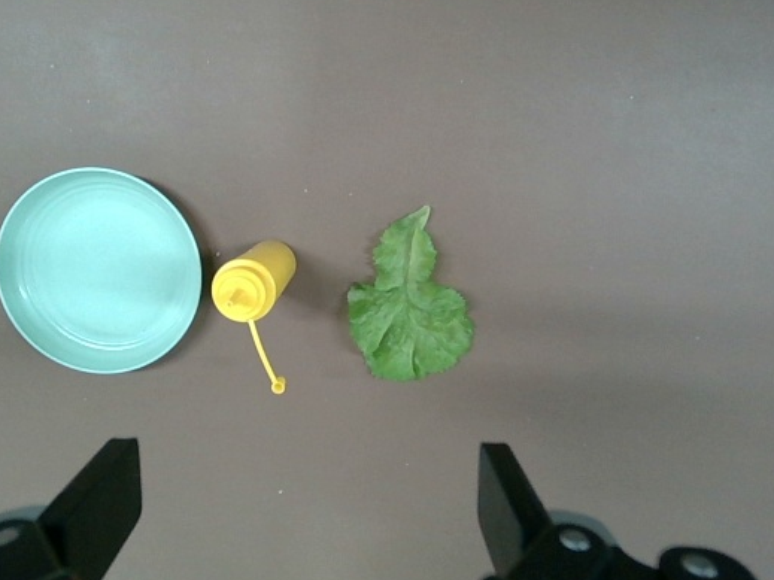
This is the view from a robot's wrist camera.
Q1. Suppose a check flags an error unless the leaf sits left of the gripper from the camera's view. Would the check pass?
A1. no

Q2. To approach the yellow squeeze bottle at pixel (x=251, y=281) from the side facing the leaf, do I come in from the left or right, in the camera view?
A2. right

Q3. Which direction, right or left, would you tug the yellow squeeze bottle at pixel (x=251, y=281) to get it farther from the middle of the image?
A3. left

